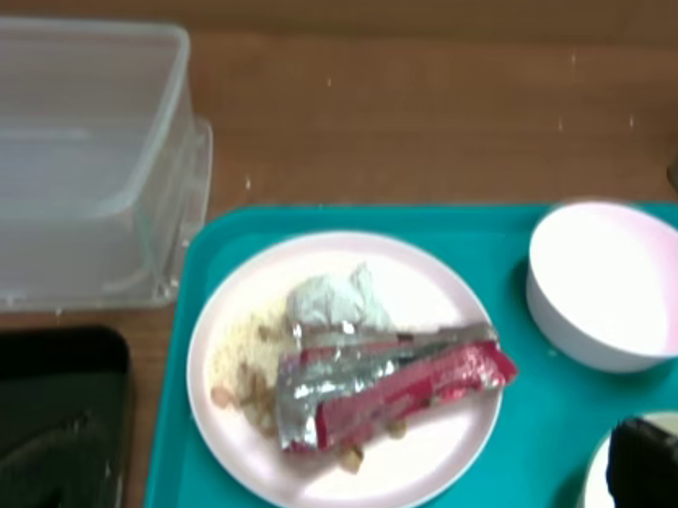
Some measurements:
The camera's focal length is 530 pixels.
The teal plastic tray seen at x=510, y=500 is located 23.2 centimeters from the end effector's fingertips.
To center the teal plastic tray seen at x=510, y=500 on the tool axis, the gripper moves 8.3 centimeters right and 17.6 centimeters down.
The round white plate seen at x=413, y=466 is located 21.4 centimeters from the end effector's fingertips.
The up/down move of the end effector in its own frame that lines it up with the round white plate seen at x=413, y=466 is 16.1 centimeters down.
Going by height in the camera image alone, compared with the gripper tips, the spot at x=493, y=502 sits lower.
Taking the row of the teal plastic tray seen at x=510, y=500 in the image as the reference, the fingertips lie above it.
